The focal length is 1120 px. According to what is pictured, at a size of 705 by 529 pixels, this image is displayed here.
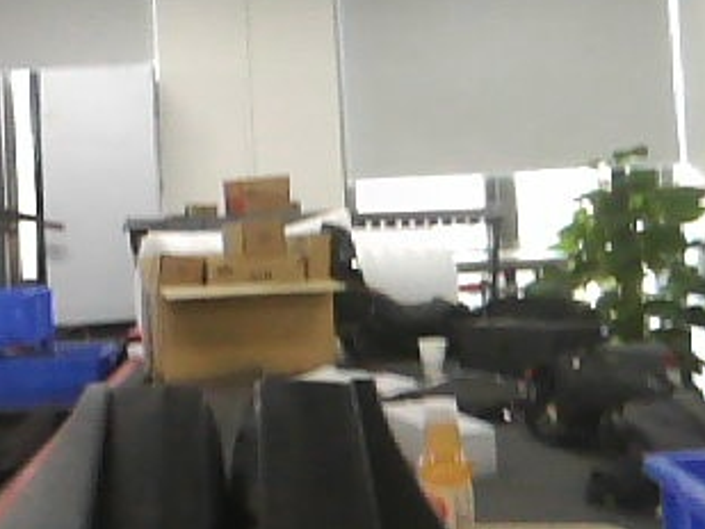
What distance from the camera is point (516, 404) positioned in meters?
2.25

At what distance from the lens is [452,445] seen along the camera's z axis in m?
1.31

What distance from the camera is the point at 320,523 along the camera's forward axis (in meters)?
0.09

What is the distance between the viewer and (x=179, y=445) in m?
0.10

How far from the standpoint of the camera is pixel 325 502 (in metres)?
0.10

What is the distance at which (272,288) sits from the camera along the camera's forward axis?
2728 millimetres

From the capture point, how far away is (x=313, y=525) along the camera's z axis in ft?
0.31

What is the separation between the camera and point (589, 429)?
205.6 centimetres

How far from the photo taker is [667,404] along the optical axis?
171.7 centimetres
